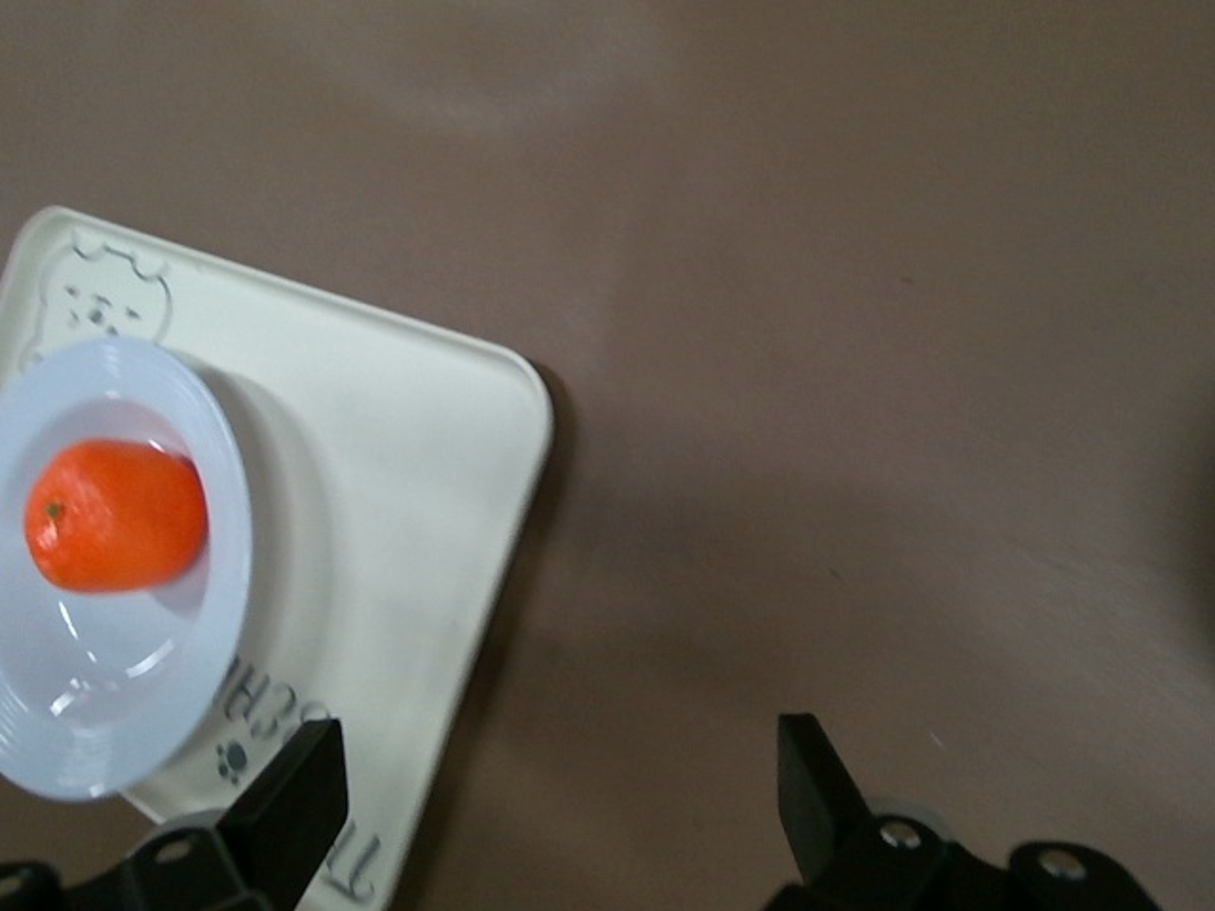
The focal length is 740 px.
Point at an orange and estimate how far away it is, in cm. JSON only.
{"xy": [116, 511], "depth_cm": 33.2}
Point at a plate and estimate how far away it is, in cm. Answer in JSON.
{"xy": [111, 678], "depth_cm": 38.0}
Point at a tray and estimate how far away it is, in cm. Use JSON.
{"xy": [393, 435], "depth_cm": 33.6}
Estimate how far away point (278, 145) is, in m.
0.389
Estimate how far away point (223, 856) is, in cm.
10.2
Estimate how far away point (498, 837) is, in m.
0.296
